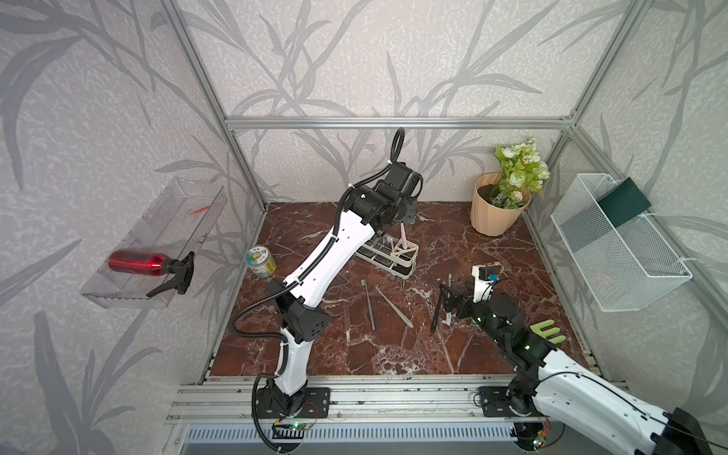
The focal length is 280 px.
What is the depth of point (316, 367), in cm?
81.2
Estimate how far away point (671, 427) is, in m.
0.426
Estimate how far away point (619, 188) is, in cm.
74.5
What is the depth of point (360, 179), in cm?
118.2
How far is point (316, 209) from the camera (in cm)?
121.9
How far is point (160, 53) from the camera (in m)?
0.715
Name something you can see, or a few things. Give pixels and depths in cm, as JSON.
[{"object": "dark grey toothbrush", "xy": [363, 283], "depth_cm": 98.0}, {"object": "beige ribbed flower pot", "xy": [487, 218], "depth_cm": 102.5}, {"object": "red spray bottle", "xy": [143, 262], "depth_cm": 56.2}, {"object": "beige toothbrush", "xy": [406, 319], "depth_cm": 89.1}, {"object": "small green tin can", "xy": [258, 259], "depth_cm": 95.4}, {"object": "white wire mesh basket", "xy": [634, 268], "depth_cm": 61.0}]
